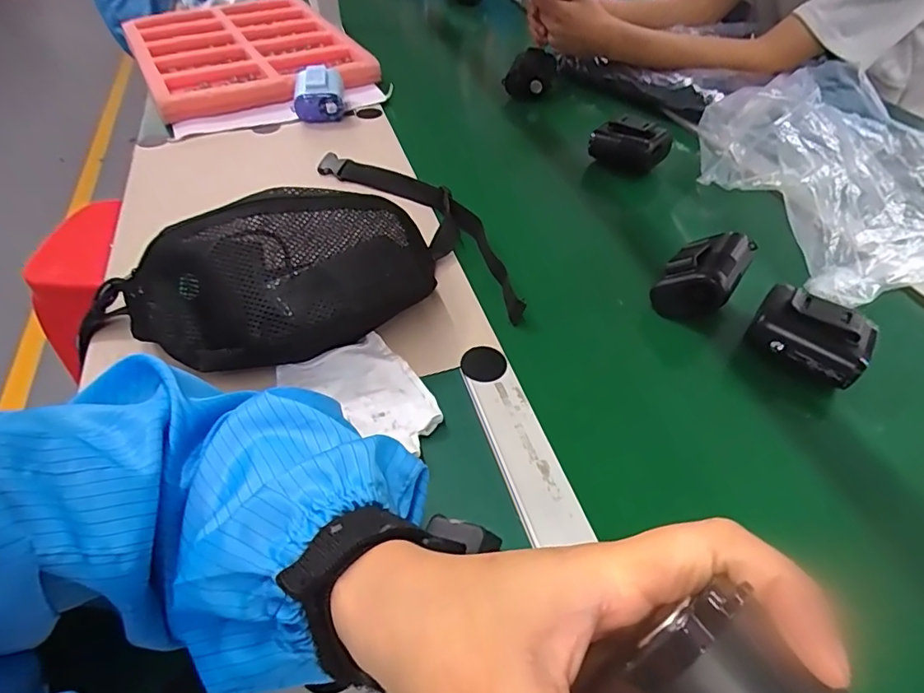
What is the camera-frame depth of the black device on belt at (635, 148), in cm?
64.1
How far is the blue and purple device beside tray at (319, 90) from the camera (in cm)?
74.5
